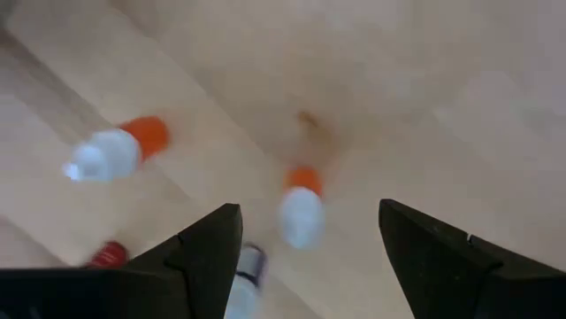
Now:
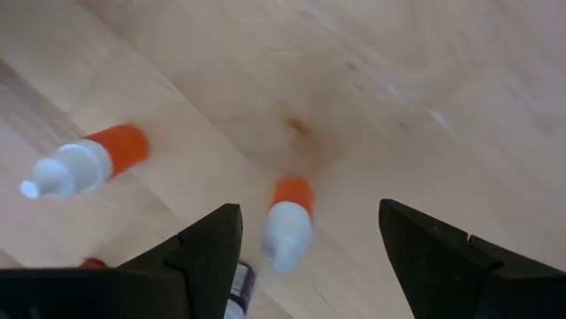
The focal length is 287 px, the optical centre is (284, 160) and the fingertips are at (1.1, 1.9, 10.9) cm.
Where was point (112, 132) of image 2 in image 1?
[137, 123]
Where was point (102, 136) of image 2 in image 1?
[129, 126]
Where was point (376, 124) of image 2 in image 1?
[382, 120]
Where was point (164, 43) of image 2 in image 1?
[186, 42]
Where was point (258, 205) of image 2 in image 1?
[271, 192]
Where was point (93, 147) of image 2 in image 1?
[124, 136]
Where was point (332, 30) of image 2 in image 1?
[342, 31]
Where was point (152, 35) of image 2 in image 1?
[175, 34]
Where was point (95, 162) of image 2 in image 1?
[125, 150]
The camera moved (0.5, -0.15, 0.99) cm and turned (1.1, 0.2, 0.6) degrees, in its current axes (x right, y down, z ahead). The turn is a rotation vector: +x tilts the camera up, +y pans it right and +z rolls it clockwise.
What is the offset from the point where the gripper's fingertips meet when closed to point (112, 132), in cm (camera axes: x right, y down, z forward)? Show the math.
Same point in image 1: (137, 123)
Lens distortion: small
Corrected for the turn = (137, 123) rotated by (-1.1, -0.2, -0.6) degrees = (136, 130)
Disparity in x = 136 - 112 = 24 px
Pixels from centre = 136 - 284 = -148 px
Depth = (focal length × move right - pixels from centre × move ahead) / disparity = (287 × 0.5 - (-148) × 0.99) / 24 = (143.5 - (-146.52)) / 24 = 290.02 / 24 = 12.1 cm
Right of the camera = (x - centre x) × depth / focal length = (112 - 284) × 12.1 / 287 = -7.3 cm
Down from the camera = (y - centre y) × depth / focal length = (132 - 160) × 12.1 / 287 = -1.2 cm
Offset = (right, down, depth) - fingertips = (-7.3, -1.2, 12.1) - (1.1, 1.9, 10.9) = (-8.4, -3.1, 1.2) cm
Between the fingers? no
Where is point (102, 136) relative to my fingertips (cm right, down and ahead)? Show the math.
Same point in image 1: (129, 126)
Lens distortion: small
Corrected for the turn = (129, 126) rotated by (-1.1, -0.2, -0.6) degrees = (128, 133)
Disparity in x = 128 - 102 = 26 px
Pixels from centre = 128 - 284 = -156 px
Depth = (focal length × move right - pixels from centre × move ahead) / disparity = (287 × 0.5 - (-156) × 0.99) / 26 = (143.5 - (-154.44)) / 26 = 297.94 / 26 = 11.5 cm
Right of the camera = (x - centre x) × depth / focal length = (102 - 284) × 11.5 / 287 = -7.3 cm
Down from the camera = (y - centre y) × depth / focal length = (136 - 160) × 11.5 / 287 = -1.0 cm
Offset = (right, down, depth) - fingertips = (-7.3, -1.0, 11.5) - (1.1, 1.9, 10.9) = (-8.4, -2.9, 0.6) cm
Between the fingers? no
